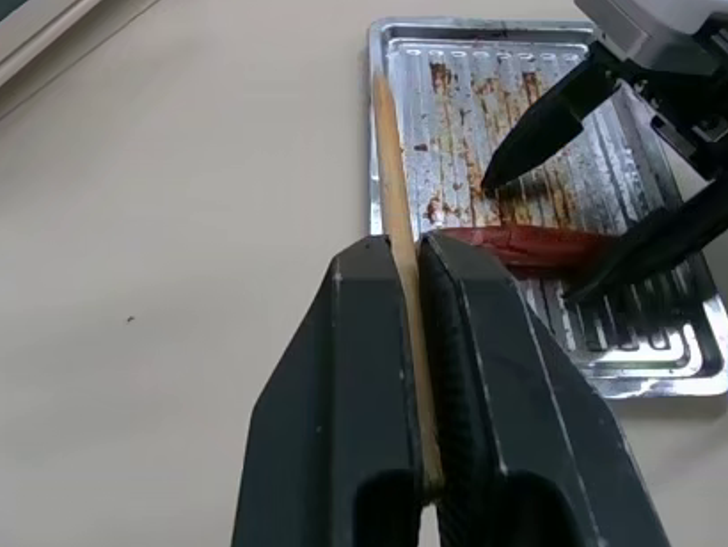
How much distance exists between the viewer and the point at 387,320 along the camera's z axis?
0.241 feet

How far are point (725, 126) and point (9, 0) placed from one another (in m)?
0.322

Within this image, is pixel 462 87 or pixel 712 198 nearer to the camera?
pixel 712 198

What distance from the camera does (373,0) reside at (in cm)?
42.3

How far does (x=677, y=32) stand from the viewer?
22.0cm

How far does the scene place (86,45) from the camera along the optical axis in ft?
1.292

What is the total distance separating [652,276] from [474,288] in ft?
0.731

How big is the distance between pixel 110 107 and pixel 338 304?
13.24 inches

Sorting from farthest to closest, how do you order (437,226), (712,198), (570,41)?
(570,41)
(437,226)
(712,198)

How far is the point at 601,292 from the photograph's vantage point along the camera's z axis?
0.930ft

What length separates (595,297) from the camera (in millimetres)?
287

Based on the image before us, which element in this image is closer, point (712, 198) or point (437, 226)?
point (712, 198)

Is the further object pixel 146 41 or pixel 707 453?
pixel 146 41

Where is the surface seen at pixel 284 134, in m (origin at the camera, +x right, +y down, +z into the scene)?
(-0.042, -0.073, 0.357)

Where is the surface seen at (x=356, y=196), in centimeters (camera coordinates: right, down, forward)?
(-0.5, -3.8, 33.4)

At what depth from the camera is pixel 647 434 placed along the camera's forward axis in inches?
10.60

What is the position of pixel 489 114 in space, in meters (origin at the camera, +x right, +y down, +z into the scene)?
(0.064, -0.083, 0.359)

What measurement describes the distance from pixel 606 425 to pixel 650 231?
22.4cm

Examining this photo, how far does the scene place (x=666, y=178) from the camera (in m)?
0.335

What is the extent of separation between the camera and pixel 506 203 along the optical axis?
324 mm

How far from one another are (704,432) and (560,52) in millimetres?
216

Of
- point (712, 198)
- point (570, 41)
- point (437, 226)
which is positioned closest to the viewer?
point (712, 198)
